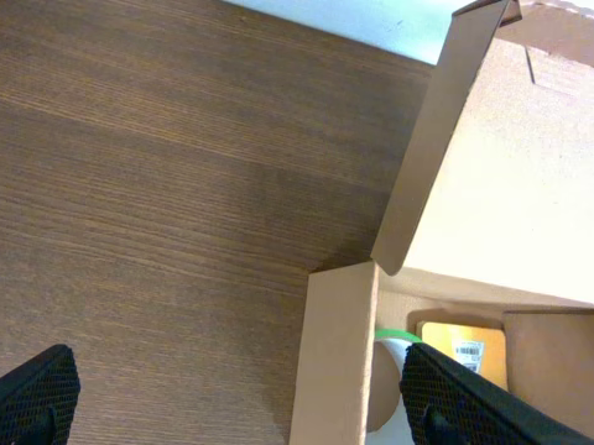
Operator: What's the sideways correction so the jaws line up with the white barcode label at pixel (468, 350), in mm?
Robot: Should be 184 millimeters right.
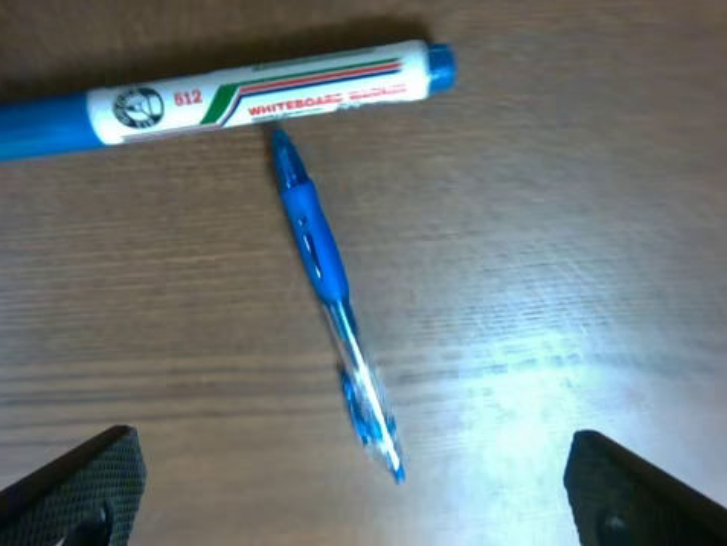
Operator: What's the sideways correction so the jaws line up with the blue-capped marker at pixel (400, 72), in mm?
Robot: Should be 12 millimeters right.
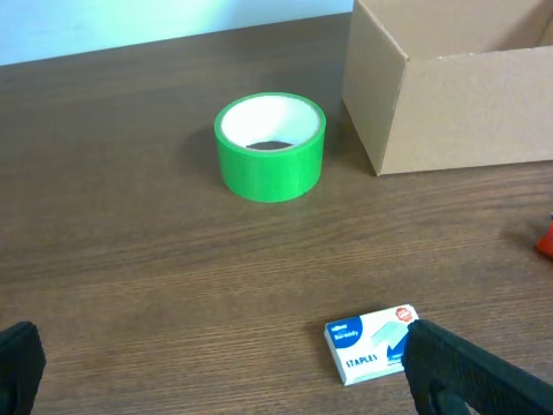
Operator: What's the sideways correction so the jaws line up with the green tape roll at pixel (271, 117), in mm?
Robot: Should be 40 millimeters right.
